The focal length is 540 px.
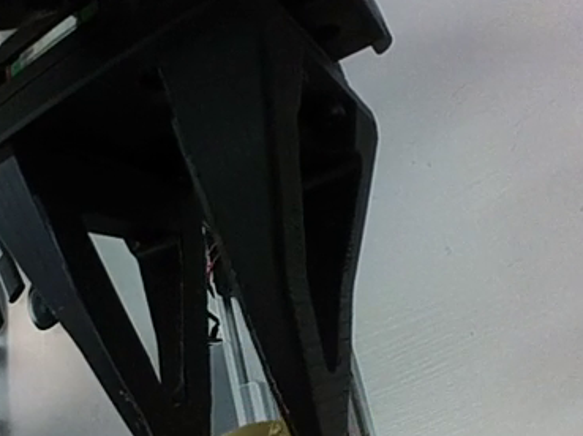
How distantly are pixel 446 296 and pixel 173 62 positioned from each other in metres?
0.408

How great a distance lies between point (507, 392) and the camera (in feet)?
1.305

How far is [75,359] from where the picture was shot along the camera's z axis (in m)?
0.635

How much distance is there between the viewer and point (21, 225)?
0.341 feet

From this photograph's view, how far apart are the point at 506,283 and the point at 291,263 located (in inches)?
15.29

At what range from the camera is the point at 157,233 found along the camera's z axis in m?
0.138

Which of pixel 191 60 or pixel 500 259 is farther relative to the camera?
pixel 500 259

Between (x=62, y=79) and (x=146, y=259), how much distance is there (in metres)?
0.060

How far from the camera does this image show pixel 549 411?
0.375 m

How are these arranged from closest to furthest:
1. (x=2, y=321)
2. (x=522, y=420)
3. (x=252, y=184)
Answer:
(x=252, y=184) → (x=522, y=420) → (x=2, y=321)

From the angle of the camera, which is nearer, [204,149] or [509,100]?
[204,149]

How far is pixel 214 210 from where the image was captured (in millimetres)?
90

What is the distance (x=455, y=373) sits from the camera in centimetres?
42.5

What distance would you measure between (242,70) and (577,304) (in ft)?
1.317

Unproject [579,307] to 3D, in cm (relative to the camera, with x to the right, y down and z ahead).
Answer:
(23.1, 7.1, 39.2)

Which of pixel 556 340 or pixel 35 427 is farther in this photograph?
pixel 35 427

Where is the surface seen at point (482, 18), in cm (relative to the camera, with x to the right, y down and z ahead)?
(21.0, -21.1, 53.6)

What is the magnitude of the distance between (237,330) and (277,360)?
1.487 ft

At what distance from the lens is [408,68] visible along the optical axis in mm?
561

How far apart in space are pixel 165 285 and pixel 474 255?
14.57 inches

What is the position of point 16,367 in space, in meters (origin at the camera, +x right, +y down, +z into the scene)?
(-0.391, 0.220, 0.694)

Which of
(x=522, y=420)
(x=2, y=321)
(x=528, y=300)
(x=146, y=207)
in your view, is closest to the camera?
(x=146, y=207)

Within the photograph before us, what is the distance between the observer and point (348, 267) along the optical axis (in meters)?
0.117
